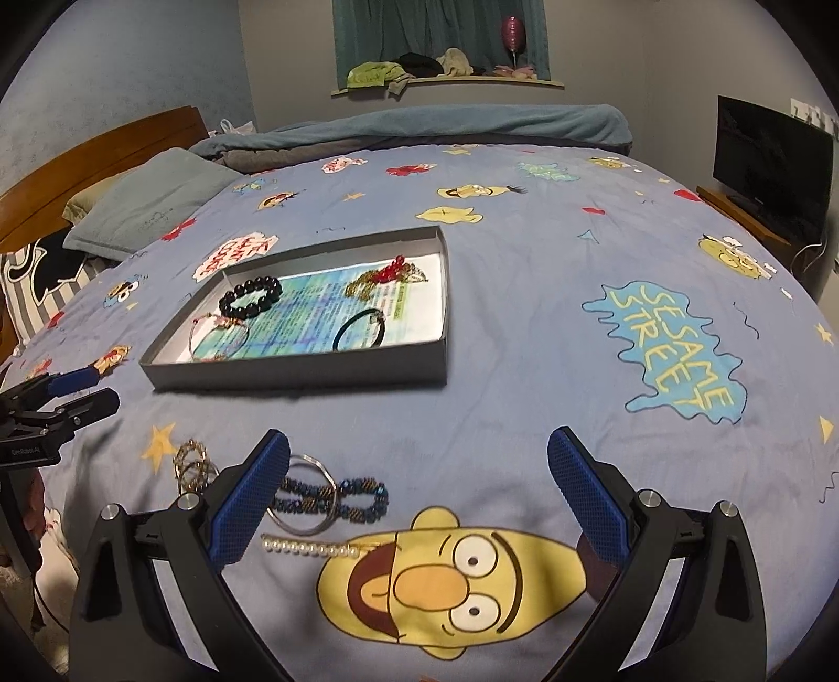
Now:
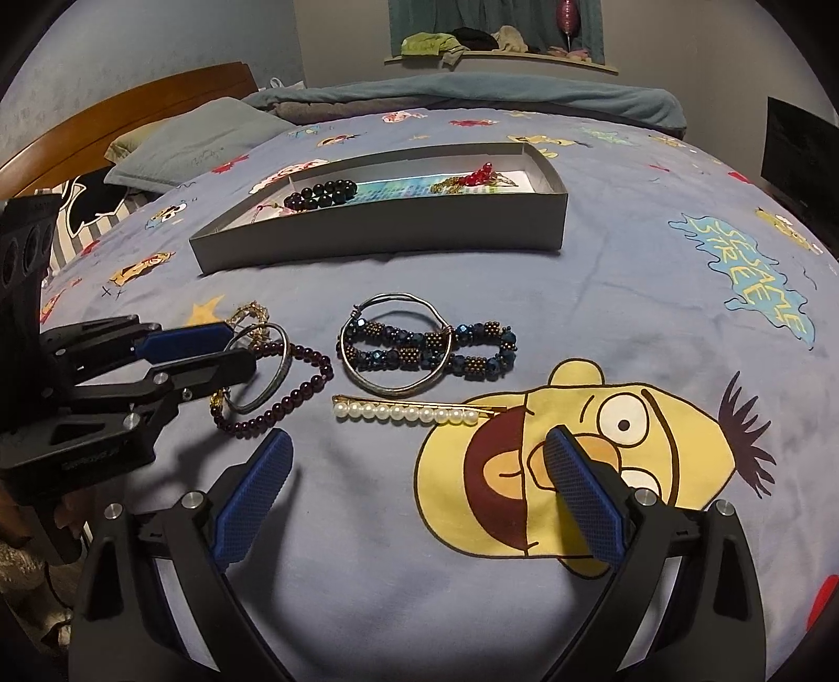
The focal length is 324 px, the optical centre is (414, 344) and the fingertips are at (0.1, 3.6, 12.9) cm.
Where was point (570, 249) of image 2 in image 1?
[460, 375]
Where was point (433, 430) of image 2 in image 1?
[328, 561]
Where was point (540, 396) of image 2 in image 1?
[406, 535]
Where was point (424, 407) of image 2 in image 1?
[320, 545]
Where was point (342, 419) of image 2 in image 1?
[269, 551]
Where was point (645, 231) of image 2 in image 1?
[550, 327]
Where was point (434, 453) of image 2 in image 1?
[328, 576]
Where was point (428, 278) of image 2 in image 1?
[325, 430]
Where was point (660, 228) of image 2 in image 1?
[571, 317]
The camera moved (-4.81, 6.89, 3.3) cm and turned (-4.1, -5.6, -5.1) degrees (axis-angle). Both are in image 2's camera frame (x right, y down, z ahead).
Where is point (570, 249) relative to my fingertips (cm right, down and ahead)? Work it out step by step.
Same point in image 1: (460, 375)
Lens distortion: too large to triangulate
Depth ≈ 18.0 cm
Right of the camera ≈ 9.8 cm
Down from the camera ≈ -5.9 cm
From the fingertips = (right, down, depth) − fingertips = (9.8, -5.9, 18.0) − (0.1, 3.6, 12.9) = (9.7, -9.5, 5.1) cm
Is that point where the fingertips would close? no
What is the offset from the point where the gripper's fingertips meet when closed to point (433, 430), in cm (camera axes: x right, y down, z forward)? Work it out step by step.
Same point in image 1: (328, 561)
Lens distortion: too large to triangulate
Depth ≈ 11.8 cm
Right of the camera ≈ 0.7 cm
Down from the camera ≈ 3.3 cm
From the fingertips = (right, down, depth) − fingertips = (0.7, 3.3, 11.8) − (0.1, 3.6, 12.9) = (0.6, -0.3, -1.1) cm
Is that point where the fingertips would close? yes
